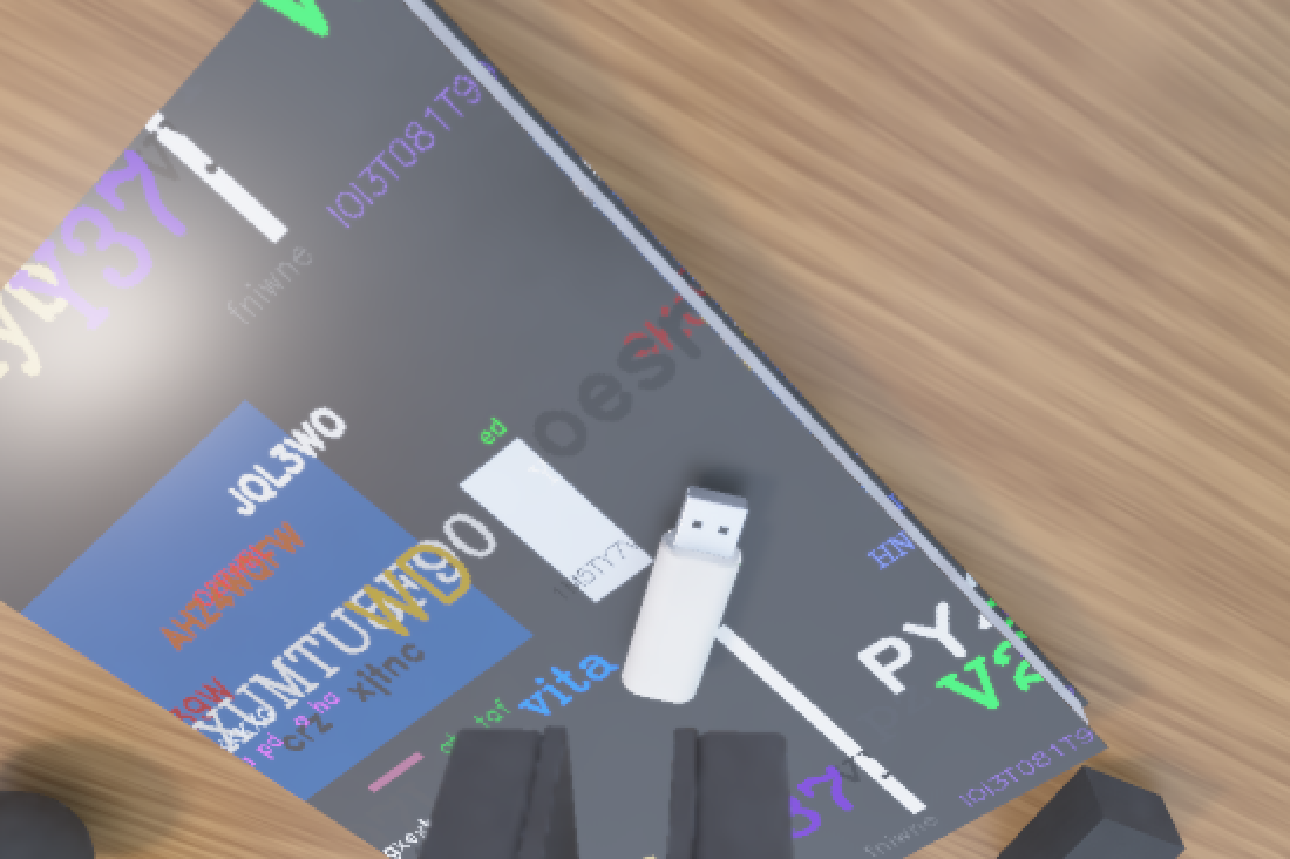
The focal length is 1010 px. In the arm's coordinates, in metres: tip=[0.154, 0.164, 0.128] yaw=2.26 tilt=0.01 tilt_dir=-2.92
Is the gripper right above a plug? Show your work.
Plug: pixel (686, 597)
Going straight down, the gripper lands at: (668, 396)
Error right in the image ~ 0.002 m
Error up in the image ~ -0.040 m
Image right, in the arm's axes = (cos(yaw), sin(yaw)) = (cos(2.26), sin(2.26)) = (-0.636, 0.772)
Image up, in the arm's axes = (-sin(yaw), cos(yaw)) = (-0.772, -0.636)
Move = error right * image right + error up * image up = 0.002 * (-0.636, 0.772) + (-0.040) * (-0.772, -0.636) = (0.030, 0.027) m
New position = tip + move = (0.154, 0.164) + (0.030, 0.027) = (0.184, 0.191) m
Distance to move = sqrt(0.030**2 + 0.027**2) = 0.040 m
Lined up (within 0.02 m)? 0.040 >= 0.02, so no
